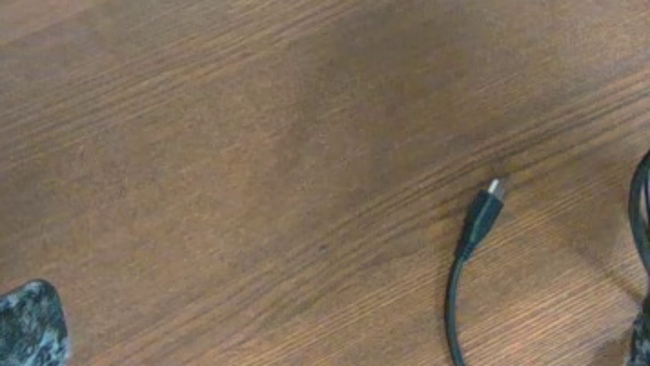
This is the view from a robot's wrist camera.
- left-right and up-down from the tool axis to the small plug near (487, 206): Right by 7.9cm and down by 14.3cm
